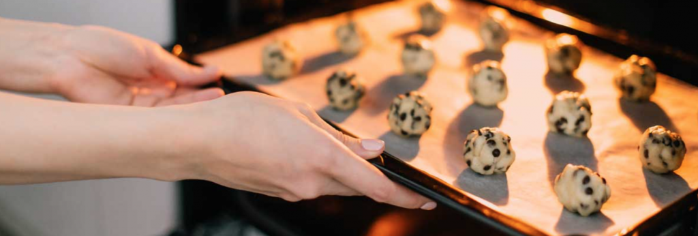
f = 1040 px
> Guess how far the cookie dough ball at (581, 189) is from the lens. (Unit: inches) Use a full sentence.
Measured from the camera, the cookie dough ball at (581, 189) is 26.2 inches away.
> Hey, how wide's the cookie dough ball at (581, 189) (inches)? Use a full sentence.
A gripper closing on the cookie dough ball at (581, 189) needs an opening of about 1.4 inches.
